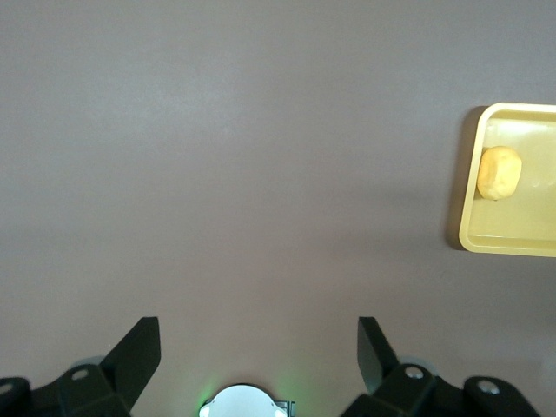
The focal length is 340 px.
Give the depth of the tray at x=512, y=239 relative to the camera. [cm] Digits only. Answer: 62.9
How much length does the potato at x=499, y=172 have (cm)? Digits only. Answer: 9.3
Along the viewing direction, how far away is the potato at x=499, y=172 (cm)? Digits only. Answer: 56.4
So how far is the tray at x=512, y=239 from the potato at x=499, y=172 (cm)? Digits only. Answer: 15.1
